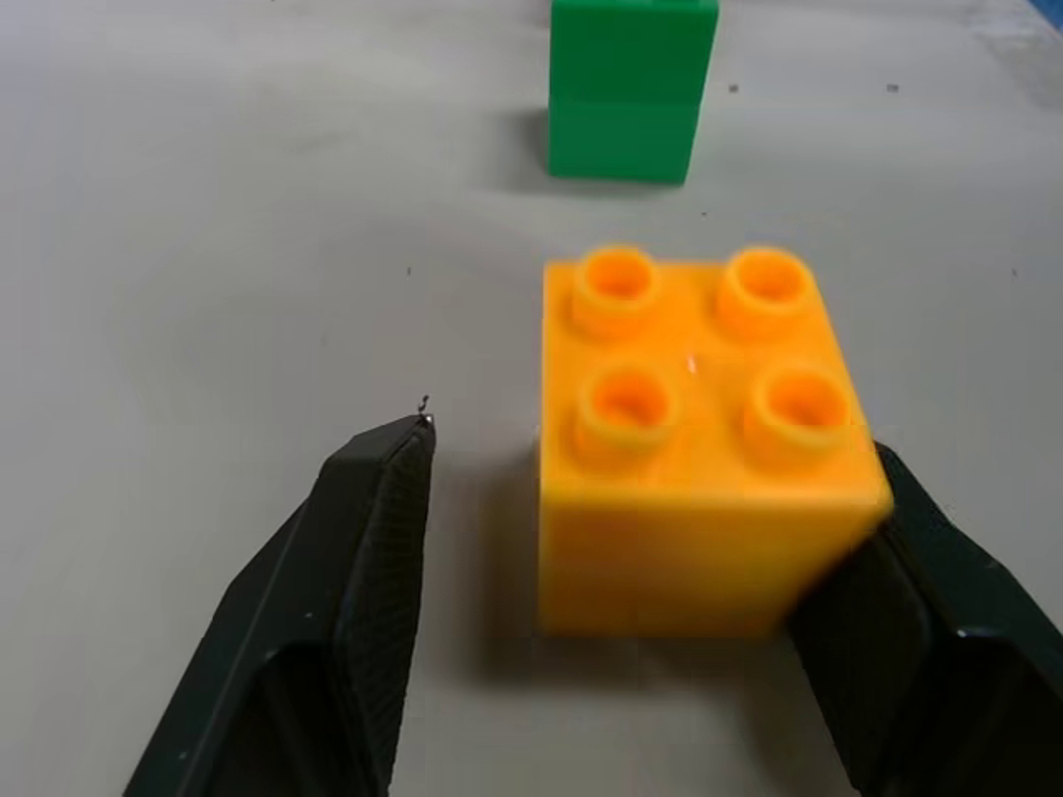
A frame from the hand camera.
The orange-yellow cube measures 3.4 cm across.
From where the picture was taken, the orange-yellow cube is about 6.3 cm away.
